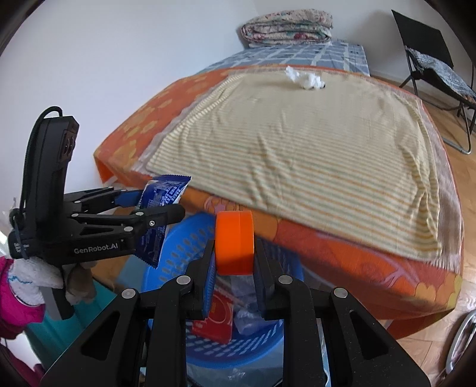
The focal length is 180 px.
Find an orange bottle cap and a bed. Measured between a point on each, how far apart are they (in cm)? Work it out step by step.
Orange bottle cap: at (234, 241), depth ≈ 10.5 cm
Bed: at (297, 129), depth ≈ 27.7 cm
Gap across the image ≈ 17.4 cm
Depth gap = 27.7 - 10.5 = 17.2 cm
Distance = √(gap across the image² + depth gap²) = √(17.4² + 17.2²) = 24.5 cm
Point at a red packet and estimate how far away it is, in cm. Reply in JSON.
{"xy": [214, 321], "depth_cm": 28.7}
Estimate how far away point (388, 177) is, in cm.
18.2
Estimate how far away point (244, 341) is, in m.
0.294
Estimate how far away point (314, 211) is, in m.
0.196
